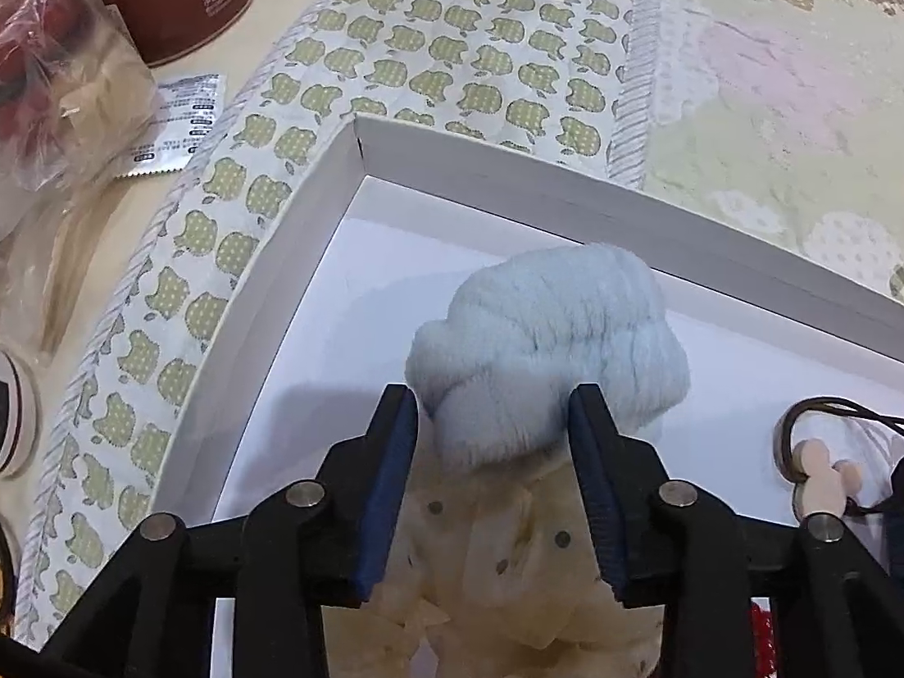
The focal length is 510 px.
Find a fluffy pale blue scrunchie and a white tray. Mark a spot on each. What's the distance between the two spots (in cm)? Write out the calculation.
Fluffy pale blue scrunchie: pixel (537, 324), depth ~ 12.0 cm
White tray: pixel (401, 209), depth ~ 18.3 cm
Offset across the image ~ 5.7 cm
Depth offset = 18.3 - 12.0 = 6.3 cm
Total distance = sqrt(offset across the image**2 + depth offset**2) = sqrt(5.7**2 + 6.3**2) = 8.5 cm
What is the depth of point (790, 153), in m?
0.225
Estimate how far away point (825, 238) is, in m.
0.205
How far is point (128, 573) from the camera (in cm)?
5.2
